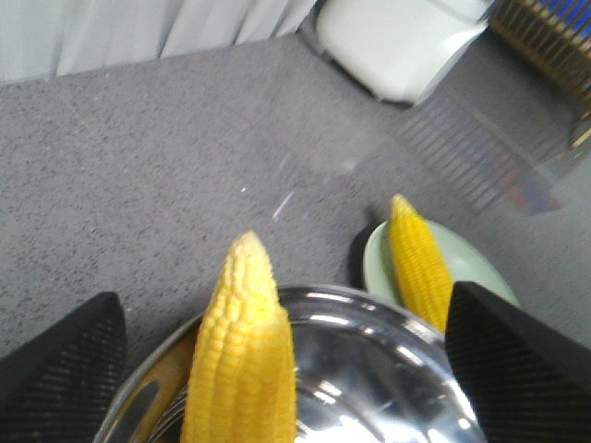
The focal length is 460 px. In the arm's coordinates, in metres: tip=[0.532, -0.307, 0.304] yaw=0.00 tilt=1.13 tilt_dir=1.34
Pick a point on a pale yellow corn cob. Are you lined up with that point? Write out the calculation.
Pale yellow corn cob: pixel (241, 396)
Spot straight below the gripper: (195, 395)
Gap right in the image ≈ 0.016 m
Gap up in the image ≈ 0.000 m
Image right, in the arm's axes = (cos(yaw), sin(yaw)) = (cos(0.00), sin(0.00)) = (1.000, 0.000)
Image up, in the arm's axes = (-sin(yaw), cos(yaw)) = (0.000, 1.000)
Move = gap right × image right + gap up × image up = 0.016 × (1.000, 0.000) + 0.000 × (0.000, 1.000) = (0.016, 0.000) m
Goal = tip + move = (0.532, -0.307) + (0.016, 0.000) = (0.548, -0.307) m
Distance to move = √(0.016² + 0.000²) = 0.016 m
Lined up (within 0.02 m)? 0.016 < 0.02, so yes
